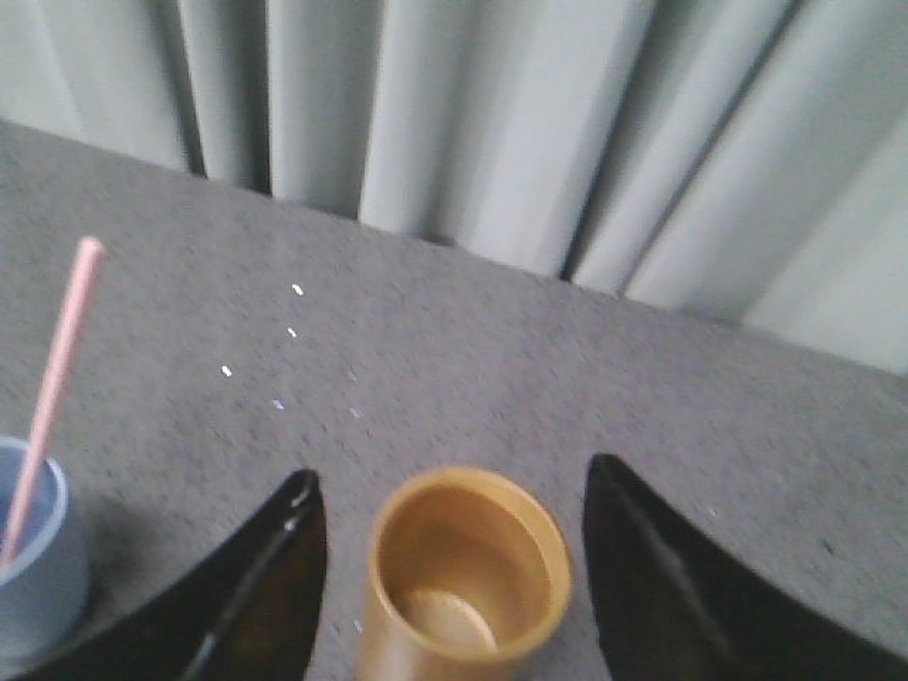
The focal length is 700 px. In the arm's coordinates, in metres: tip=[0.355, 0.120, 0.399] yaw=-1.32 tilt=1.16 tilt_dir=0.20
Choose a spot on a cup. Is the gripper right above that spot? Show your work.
Cup: pixel (468, 588)
Spot straight below the gripper: below the picture
Error right in the picture ≈ 0.028 m
Error up in the picture ≈ 0.105 m
Picture right, in the arm's axes = (cos(yaw), sin(yaw)) = (cos(-1.32), sin(-1.32)) = (0.248, -0.969)
Picture up, in the arm's axes = (-sin(yaw), cos(yaw)) = (0.969, 0.248)
Move = error right * picture right + error up * picture up = 0.028 * (0.248, -0.969) + 0.105 * (0.969, 0.248) = (0.109, -0.001) m
New position = tip + move = (0.355, 0.120) + (0.109, -0.001) = (0.464, 0.119) m
Length of the move = sqrt(0.109^2 + (-0.001)^2) = 0.109 m
Lined up (within 0.02 m)? 0.109 >= 0.02, so no
